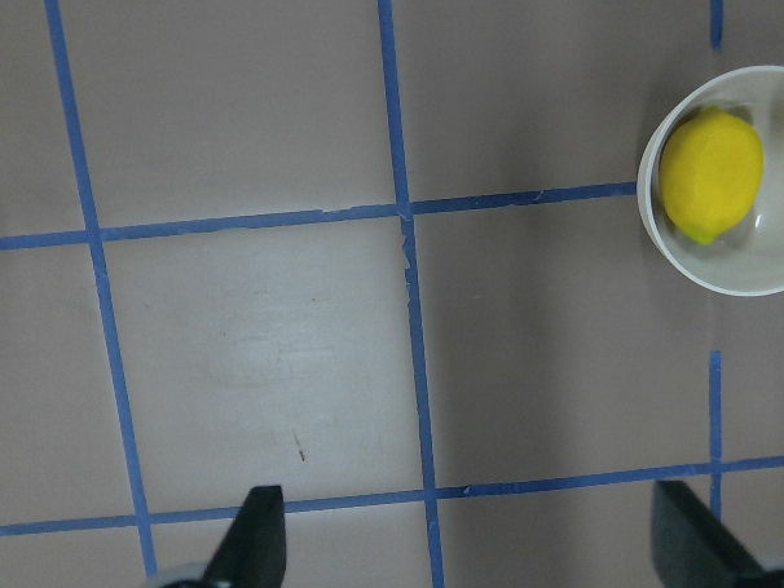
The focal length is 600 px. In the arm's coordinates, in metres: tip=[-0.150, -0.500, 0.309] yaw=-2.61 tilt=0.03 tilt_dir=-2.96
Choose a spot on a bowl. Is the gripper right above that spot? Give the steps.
Bowl: pixel (766, 255)
Spot straight below the gripper: (425, 303)
Error right in the picture: about 0.253 m
Error up in the picture: about 0.034 m
Picture right, in the arm's axes = (cos(yaw), sin(yaw)) = (cos(-2.61), sin(-2.61)) = (-0.862, -0.507)
Picture up, in the arm's axes = (-sin(yaw), cos(yaw)) = (0.507, -0.862)
Move = error right * picture right + error up * picture up = 0.253 * (-0.862, -0.507) + 0.034 * (0.507, -0.862) = (-0.201, -0.158) m
Target = tip + move = (-0.150, -0.500) + (-0.201, -0.158) = (-0.351, -0.658) m
Length of the move = sqrt((-0.201)^2 + (-0.158)^2) = 0.256 m
Lined up (within 0.02 m)? 0.256 >= 0.02, so no
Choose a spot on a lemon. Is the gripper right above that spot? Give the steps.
Lemon: pixel (712, 158)
Spot straight below the gripper: (425, 303)
Error right in the picture: about 0.194 m
Error up in the picture: about 0.104 m
Picture right, in the arm's axes = (cos(yaw), sin(yaw)) = (cos(-2.61), sin(-2.61)) = (-0.862, -0.507)
Picture up, in the arm's axes = (-sin(yaw), cos(yaw)) = (0.507, -0.862)
Move = error right * picture right + error up * picture up = 0.194 * (-0.862, -0.507) + 0.104 * (0.507, -0.862) = (-0.115, -0.188) m
Target = tip + move = (-0.150, -0.500) + (-0.115, -0.188) = (-0.265, -0.688) m
Length of the move = sqrt((-0.115)^2 + (-0.188)^2) = 0.220 m
Lined up (within 0.02 m)? 0.220 >= 0.02, so no
